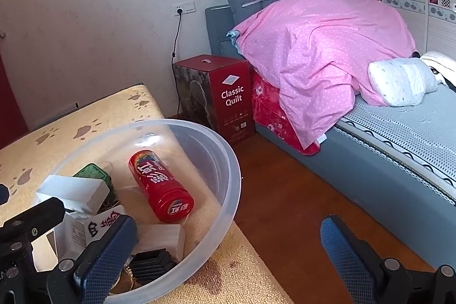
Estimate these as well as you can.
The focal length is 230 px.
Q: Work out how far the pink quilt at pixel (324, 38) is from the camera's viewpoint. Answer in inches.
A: 33.4in.
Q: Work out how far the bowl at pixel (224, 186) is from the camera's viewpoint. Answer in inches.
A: 7.1in.
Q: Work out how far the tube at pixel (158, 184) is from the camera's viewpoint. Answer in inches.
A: 7.3in.
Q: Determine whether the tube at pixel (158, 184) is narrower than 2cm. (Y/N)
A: N.
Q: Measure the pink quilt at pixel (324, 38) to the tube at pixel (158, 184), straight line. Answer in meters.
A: 0.967m.
